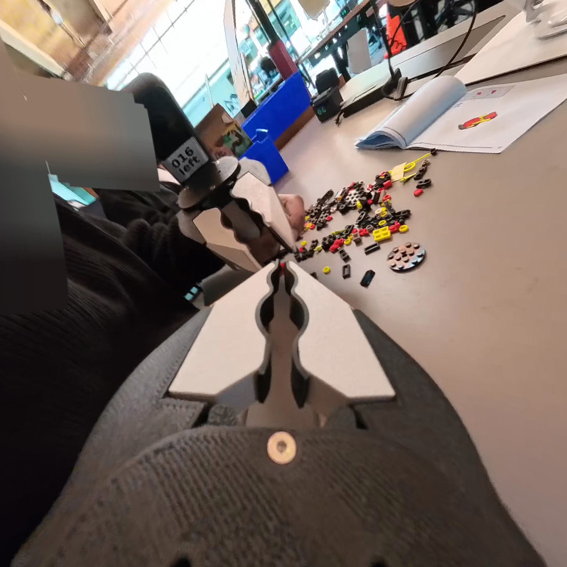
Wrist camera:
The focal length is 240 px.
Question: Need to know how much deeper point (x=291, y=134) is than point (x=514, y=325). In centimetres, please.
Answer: Behind point (x=514, y=325), at a greater camera distance, sits point (x=291, y=134), by 70.7 cm.

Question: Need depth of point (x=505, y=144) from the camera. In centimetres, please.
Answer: From the lens, point (x=505, y=144) is about 22.3 cm away.

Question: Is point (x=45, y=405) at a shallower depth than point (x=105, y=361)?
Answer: yes

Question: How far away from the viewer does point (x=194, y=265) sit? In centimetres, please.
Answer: The camera is separated from point (x=194, y=265) by 38.7 cm.

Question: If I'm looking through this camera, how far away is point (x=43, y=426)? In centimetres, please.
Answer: Along the camera's viewing axis, point (x=43, y=426) is 18.0 cm out.

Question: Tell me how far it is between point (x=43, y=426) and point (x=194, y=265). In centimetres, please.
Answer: As the crow flies, point (x=43, y=426) to point (x=194, y=265) is 25.1 cm.

